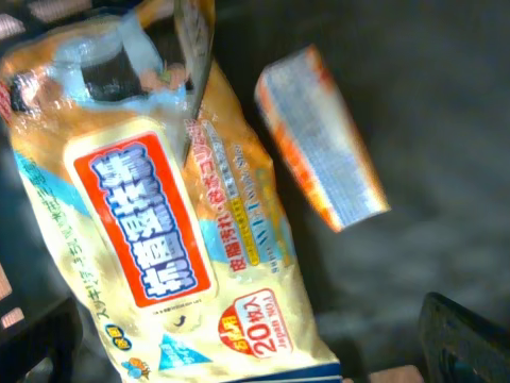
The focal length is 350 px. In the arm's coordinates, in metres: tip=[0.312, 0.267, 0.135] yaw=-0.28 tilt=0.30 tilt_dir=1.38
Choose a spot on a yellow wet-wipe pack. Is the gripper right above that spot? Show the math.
Yellow wet-wipe pack: at (143, 161)
Where the gripper would land: (254, 234)
Offset right in the picture: about -0.052 m
Offset up in the picture: about 0.037 m
Picture right, in the arm's axes = (cos(yaw), sin(yaw)) = (cos(-0.28), sin(-0.28)) = (0.961, -0.276)
Picture up, in the arm's axes = (-sin(yaw), cos(yaw)) = (0.276, 0.961)
Move = offset right * picture right + offset up * picture up = -0.052 * (0.961, -0.276) + 0.037 * (0.276, 0.961) = (-0.040, 0.050) m
Target = tip + move = (0.312, 0.267) + (-0.040, 0.050) = (0.272, 0.317) m
Distance to move = sqrt((-0.040)^2 + 0.050^2) = 0.064 m
Lined up (within 0.02 m)? 0.064 >= 0.02, so no
